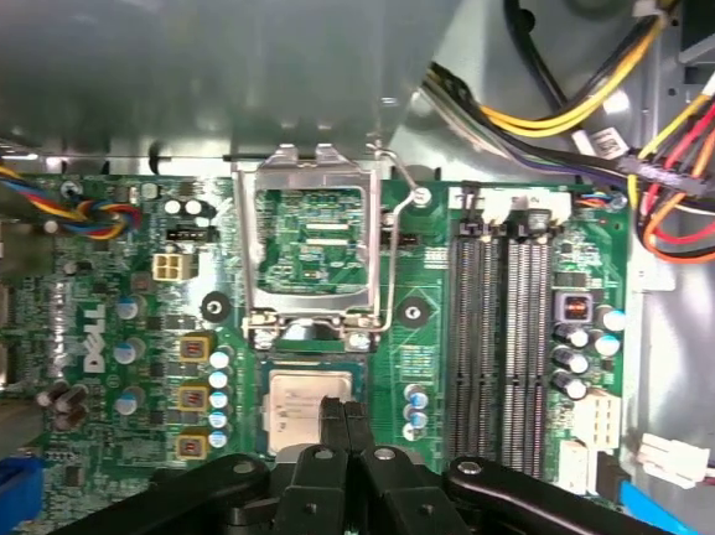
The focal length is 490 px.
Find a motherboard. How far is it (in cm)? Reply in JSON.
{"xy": [186, 341], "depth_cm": 17.9}
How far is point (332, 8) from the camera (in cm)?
7.2
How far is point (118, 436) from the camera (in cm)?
18.8
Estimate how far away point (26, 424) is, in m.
0.178
